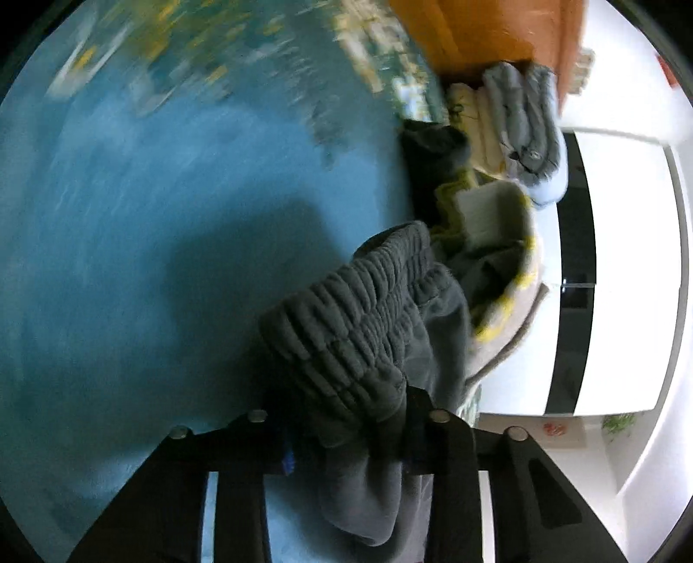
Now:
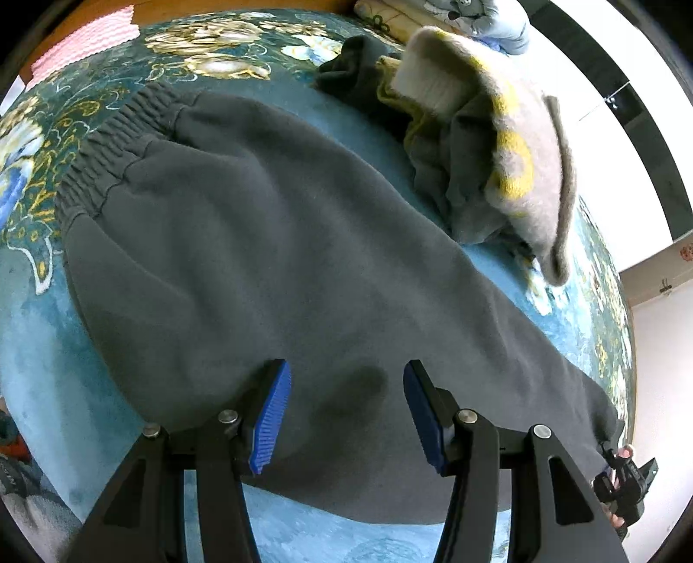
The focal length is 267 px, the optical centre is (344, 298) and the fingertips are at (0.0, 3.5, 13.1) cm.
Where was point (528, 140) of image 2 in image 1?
[515, 310]
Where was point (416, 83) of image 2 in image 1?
[474, 208]
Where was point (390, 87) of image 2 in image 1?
[454, 194]
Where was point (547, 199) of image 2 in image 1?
[492, 351]
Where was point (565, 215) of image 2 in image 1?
[491, 365]
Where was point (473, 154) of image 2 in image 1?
[474, 291]
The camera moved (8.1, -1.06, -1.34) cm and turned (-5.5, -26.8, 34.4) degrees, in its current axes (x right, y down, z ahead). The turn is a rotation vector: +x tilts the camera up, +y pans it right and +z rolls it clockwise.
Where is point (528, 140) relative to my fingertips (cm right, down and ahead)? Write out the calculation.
In image 1: (515, 310)
Lens distortion: significant, but it mostly cancels in the depth
Corrected for the turn = (515, 310) rotated by (5.5, 26.8, -34.4) degrees = (737, 68)
Shift in x = 737 - 528 = 209 px
Pixels from centre = 737 - 344 = 393 px
Depth = (focal length × move right - pixels from centre × move ahead) / shift = (267 × 8.1 - 393 × (-1.34)) / 209 = (2162.7 - (-526.62)) / 209 = 2689.32 / 209 = 12.9 cm
Right of the camera ≈ 12.9 cm
Down from the camera ≈ -11.1 cm
From the fingertips = (right, down, depth) - fingertips = (12.9, -11.1, 12.9) - (0.0, 3.5, 13.1) = (12.9, -14.6, -0.2) cm
Would the fingertips close on that exact spot? no
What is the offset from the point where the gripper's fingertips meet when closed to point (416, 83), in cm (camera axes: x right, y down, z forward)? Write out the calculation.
In image 1: (474, 208)
Lens distortion: significant, but it mostly cancels in the depth
Corrected for the turn = (474, 208) rotated by (5.5, 26.8, -34.4) degrees = (561, 6)
Shift in x = 561 - 416 = 145 px
Pixels from centre = 561 - 344 = 217 px
Depth = (focal length × move right - pixels from centre × move ahead) / shift = (267 × 8.1 - 217 × (-1.34)) / 145 = (2162.7 - (-290.78)) / 145 = 2453.48 / 145 = 16.9 cm
Right of the camera ≈ 6.2 cm
Down from the camera ≈ -18.7 cm
From the fingertips = (right, down, depth) - fingertips = (6.2, -18.7, 16.9) - (0.0, 3.5, 13.1) = (6.2, -22.2, 3.8) cm
Would the fingertips close on that exact spot? no
